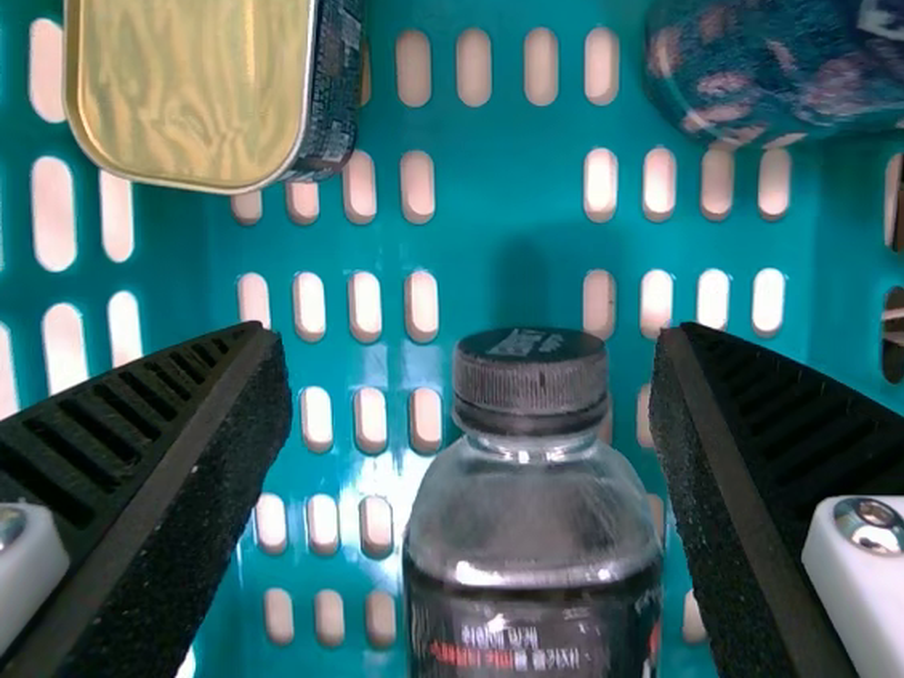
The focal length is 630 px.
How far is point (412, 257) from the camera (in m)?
0.20
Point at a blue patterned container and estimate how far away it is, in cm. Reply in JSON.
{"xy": [800, 53], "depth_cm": 10.3}
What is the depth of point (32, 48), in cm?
14.2
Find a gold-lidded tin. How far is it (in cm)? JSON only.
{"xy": [191, 37], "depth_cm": 13.7}
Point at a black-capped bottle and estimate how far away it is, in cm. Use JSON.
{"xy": [532, 552], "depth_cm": 14.0}
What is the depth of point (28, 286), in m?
0.14
